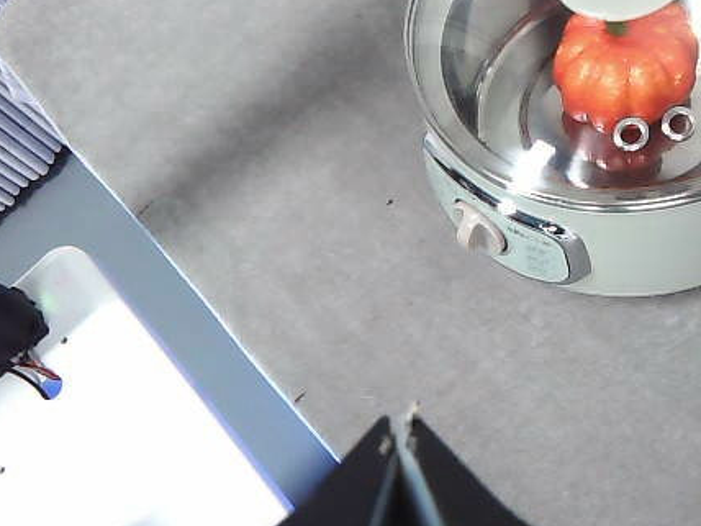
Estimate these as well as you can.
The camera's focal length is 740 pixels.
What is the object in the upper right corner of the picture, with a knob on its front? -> An electric cooking pot with a clear lid
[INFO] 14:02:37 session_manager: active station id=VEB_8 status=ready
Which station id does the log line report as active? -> The active station id is VEB_8.
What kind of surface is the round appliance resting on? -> A plain gray surface
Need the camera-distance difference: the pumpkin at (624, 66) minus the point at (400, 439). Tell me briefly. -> 0.290 m, approximately.
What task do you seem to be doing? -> You seem to be working with the lidded pot, perhaps to open it or reach the item in it, though the photo alone doesn't make that certain.
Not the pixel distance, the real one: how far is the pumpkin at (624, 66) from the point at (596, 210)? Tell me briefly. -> Around 0.104 m.
